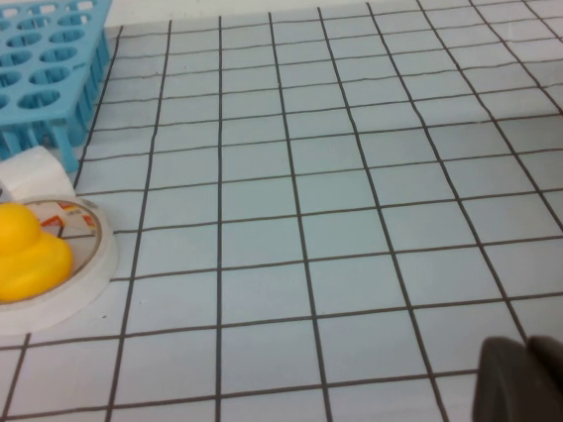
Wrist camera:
Is the point at <413, 76> farther from the camera than the point at <206, 301>, or is it the other way around?
the point at <413, 76>
how much deeper in the frame is the point at <443, 214> than the point at <346, 419>
A rough figure will do.
9 centimeters
Could you estimate how far the point at <459, 397> is from the camera? A rough figure will do.
27 centimeters
the depth at the point at <137, 418>? A rough figure will do.
26 centimeters
What's the z-distance of the point at <139, 341> from the camera? A rough figure will do.
30 centimeters
Give me the direct distance from the point at <206, 301> to the point at <137, 418>. A rough figure will do.
7 centimeters
